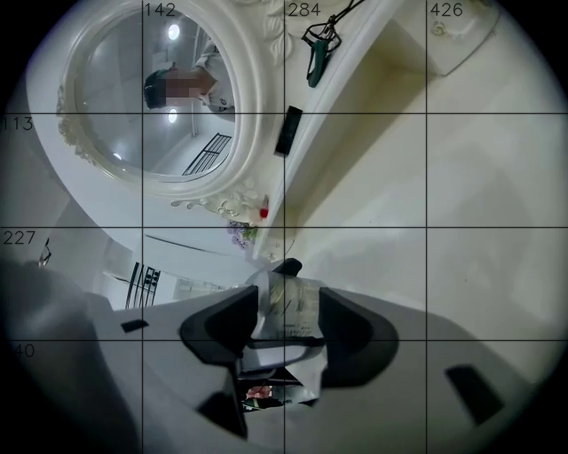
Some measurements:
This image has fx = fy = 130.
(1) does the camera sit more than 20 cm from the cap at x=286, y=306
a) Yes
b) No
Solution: b
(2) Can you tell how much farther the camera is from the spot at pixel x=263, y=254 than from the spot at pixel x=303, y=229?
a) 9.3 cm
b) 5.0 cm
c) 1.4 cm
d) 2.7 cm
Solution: a
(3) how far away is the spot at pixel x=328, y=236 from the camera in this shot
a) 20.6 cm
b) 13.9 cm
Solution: a
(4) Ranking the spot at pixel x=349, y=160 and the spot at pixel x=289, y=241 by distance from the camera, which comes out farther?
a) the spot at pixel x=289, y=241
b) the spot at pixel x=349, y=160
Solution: a
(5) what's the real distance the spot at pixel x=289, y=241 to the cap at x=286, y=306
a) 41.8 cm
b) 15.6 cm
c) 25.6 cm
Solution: c
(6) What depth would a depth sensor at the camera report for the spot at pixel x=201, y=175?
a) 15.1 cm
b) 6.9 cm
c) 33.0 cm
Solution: c
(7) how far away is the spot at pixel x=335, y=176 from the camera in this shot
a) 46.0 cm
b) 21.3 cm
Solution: b
